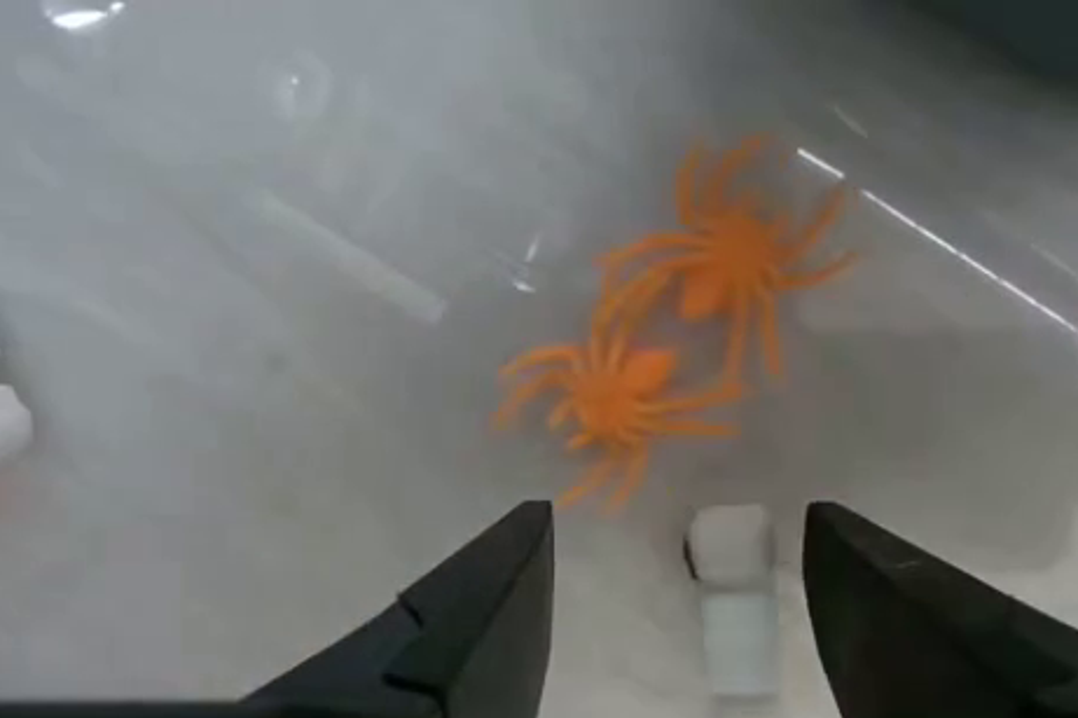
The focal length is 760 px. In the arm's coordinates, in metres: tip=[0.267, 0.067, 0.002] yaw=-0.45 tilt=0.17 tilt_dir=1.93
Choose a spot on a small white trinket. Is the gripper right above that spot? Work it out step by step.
Small white trinket: pixel (733, 595)
Spot straight below the gripper: (698, 531)
Error right in the image ≈ 0.005 m
Error up in the image ≈ -0.011 m
Image right, in the arm's axes = (cos(yaw), sin(yaw)) = (cos(-0.45), sin(-0.45)) = (0.900, -0.435)
Image up, in the arm's axes = (-sin(yaw), cos(yaw)) = (0.435, 0.900)
Move = error right × image right + error up × image up = 0.005 × (0.900, -0.435) + (-0.011) × (0.435, 0.900) = (0.000, -0.012) m
New position = tip + move = (0.267, 0.067) + (0.000, -0.012) = (0.267, 0.055) m
Length of the move = √(0.000² + (-0.012)²) = 0.012 m
Lined up (within 0.02 m)? 0.012 < 0.02, so yes
